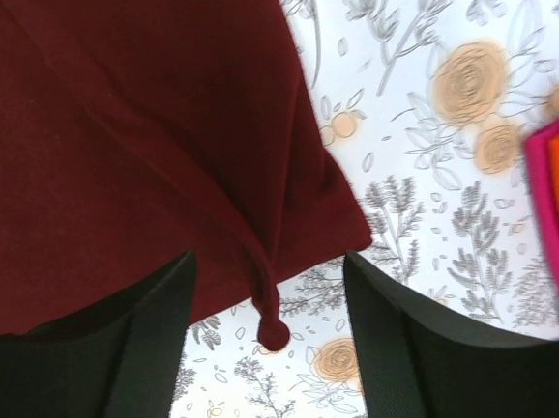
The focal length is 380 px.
I'd like to know how much farther the spot at (226, 106) is than the spot at (358, 267) from where the camera is. Roughly is fine.
5 cm
I'd like to know how much farther the spot at (159, 121) is than the spot at (102, 319) from where the camera is. Roughly is fine.
9 cm
I'd like to know how much farther the spot at (160, 192) is than the spot at (354, 333) from where the camera is. Roughly is fine.
5 cm
distance from camera to the spot at (213, 120)? Roughly is fine.
17 cm
How far is the spot at (159, 121) to the spot at (358, 267)? Roughly is fine.
11 cm
Measure the straight-line distance from the spot at (226, 106) to the spot at (213, 120). Roughly is fine.
1 cm
Measure how far the spot at (102, 319) and the spot at (160, 192) are from each other. Roughly is fine.
11 cm
